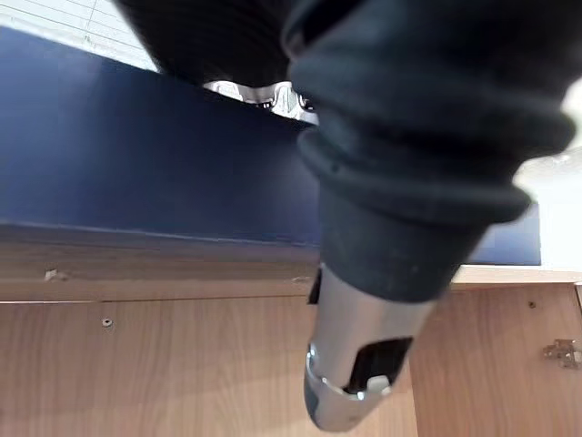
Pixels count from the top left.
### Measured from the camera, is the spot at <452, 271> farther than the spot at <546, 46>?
yes

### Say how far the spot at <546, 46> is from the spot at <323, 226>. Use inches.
Just about 2.1 inches.

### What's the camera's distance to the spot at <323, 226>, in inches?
2.9 inches, roughly.

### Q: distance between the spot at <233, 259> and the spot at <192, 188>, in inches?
That's roughly 0.9 inches.

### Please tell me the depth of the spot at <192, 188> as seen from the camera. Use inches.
Estimated at 2.8 inches.

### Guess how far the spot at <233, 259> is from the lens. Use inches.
Its depth is about 3.2 inches.

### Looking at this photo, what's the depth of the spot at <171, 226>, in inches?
Close to 2.6 inches.

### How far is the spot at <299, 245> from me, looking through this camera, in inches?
3.2 inches from the camera.

